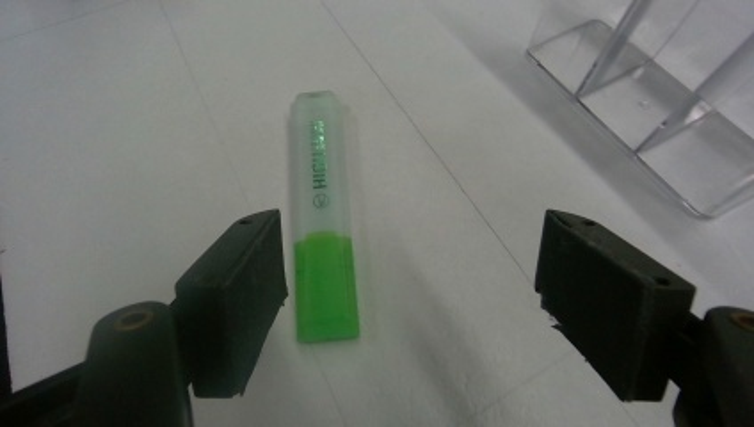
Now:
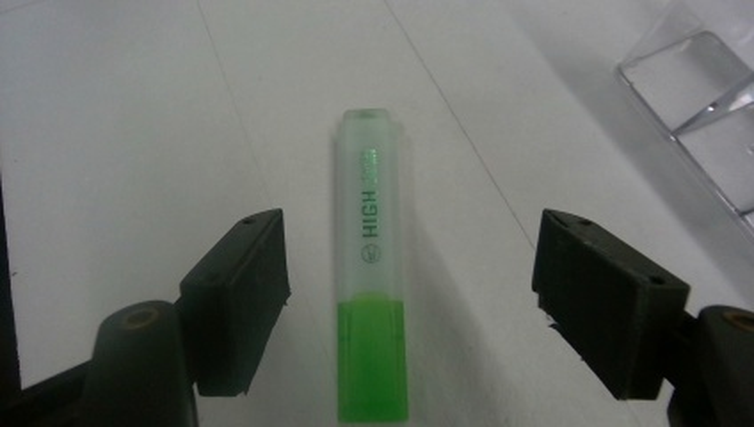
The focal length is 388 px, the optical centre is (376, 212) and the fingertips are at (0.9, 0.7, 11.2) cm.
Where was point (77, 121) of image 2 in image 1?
[64, 124]
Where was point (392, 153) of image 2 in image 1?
[338, 125]
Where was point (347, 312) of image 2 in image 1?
[301, 250]
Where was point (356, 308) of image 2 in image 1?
[309, 246]
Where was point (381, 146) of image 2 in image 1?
[328, 119]
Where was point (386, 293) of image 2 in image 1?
[334, 231]
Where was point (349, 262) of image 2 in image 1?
[302, 210]
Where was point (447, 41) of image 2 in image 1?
[383, 39]
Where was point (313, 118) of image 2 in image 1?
[271, 106]
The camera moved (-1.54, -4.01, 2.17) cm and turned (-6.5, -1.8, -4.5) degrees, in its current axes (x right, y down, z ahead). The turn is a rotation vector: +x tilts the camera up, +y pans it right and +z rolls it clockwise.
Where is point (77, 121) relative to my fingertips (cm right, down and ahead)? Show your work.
Match in image 1: (64, 124)
Lens distortion: small
Corrected for the turn = (64, 124) rotated by (6.5, 1.8, 4.5) degrees = (82, 55)
Parallax in y = 55 - 121 = -66 px
Pixels from centre = 55 - 212 = -157 px
Depth = (focal length · move down - pixels from centre · move ahead) / parallax = (388 · (-4.01) - (-157) · 2.17) / (-66) = (-1555.88 - (-340.69)) / (-66) = -1215.19 / (-66) = 18.4 cm
Right of the camera ≈ -14.3 cm
Down from the camera ≈ -4.4 cm
From the fingertips = (right, down, depth) - fingertips = (-14.3, -4.4, 18.4) - (0.9, 0.7, 11.2) = (-15.2, -5.1, 7.2) cm
Would the fingertips close on that exact spot? no
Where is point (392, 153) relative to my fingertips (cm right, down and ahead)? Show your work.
Match in image 1: (338, 125)
Lens distortion: small
Corrected for the turn = (338, 125) rotated by (6.5, 1.8, 4.5) degrees = (358, 75)
Parallax in y = 75 - 153 = -78 px
Pixels from centre = 75 - 212 = -137 px
Depth = (focal length · move down - pixels from centre · move ahead) / parallax = (388 · (-4.01) - (-137) · 2.17) / (-78) = (-1555.88 - (-297.29)) / (-78) = -1258.59 / (-78) = 16.1 cm
Right of the camera = (x - centre x) · depth / focal length = (392 - 376) · 16.1 / 388 = 0.7 cm
Down from the camera = (y - centre y) · depth / focal length = (153 - 212) · 16.1 / 388 = -2.4 cm
From the fingertips = (right, down, depth) - fingertips = (0.7, -2.4, 16.1) - (0.9, 0.7, 11.2) = (-0.2, -3.1, 4.9) cm
Would the fingertips close on that exact spot? no
